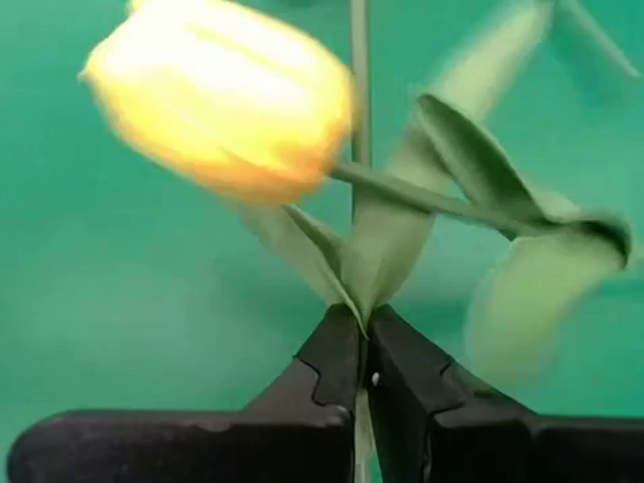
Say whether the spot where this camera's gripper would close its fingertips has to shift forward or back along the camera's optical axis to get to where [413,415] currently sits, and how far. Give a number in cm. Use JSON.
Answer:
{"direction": "back", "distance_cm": 5.0}

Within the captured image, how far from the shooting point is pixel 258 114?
9.8 centimetres

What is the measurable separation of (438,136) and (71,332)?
13.9 centimetres

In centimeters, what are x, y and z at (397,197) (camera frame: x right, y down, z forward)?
(1.8, -1.1, 10.7)

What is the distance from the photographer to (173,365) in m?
0.152

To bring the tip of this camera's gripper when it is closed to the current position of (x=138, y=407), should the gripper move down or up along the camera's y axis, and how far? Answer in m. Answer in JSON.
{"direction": "down", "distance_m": 0.037}

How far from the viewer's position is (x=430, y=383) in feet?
0.211

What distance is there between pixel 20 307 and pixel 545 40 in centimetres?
26.0

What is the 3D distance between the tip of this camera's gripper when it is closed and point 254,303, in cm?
6.2

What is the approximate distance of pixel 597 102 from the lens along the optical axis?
208 mm

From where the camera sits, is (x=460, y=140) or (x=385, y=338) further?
(x=460, y=140)

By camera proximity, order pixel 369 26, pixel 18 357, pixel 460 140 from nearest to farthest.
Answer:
pixel 460 140 < pixel 18 357 < pixel 369 26

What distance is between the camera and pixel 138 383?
149mm

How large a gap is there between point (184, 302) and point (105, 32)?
0.134 m

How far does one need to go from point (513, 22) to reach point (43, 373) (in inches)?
10.14

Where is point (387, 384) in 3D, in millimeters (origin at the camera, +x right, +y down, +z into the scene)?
(11, 24, 72)

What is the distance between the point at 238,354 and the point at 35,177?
0.354 ft

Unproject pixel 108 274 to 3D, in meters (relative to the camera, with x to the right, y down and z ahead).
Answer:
(-0.080, 0.012, 0.160)

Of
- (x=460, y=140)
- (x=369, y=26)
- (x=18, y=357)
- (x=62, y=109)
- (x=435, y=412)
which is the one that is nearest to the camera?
(x=435, y=412)

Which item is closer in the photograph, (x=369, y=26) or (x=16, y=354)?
(x=16, y=354)

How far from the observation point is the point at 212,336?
0.515 ft

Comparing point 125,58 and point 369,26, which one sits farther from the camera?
point 369,26

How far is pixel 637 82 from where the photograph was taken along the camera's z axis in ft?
0.706

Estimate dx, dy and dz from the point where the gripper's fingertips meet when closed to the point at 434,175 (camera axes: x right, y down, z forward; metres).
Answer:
(0.022, -0.037, 0.000)

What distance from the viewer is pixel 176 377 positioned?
15.1cm

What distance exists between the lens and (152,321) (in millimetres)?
156
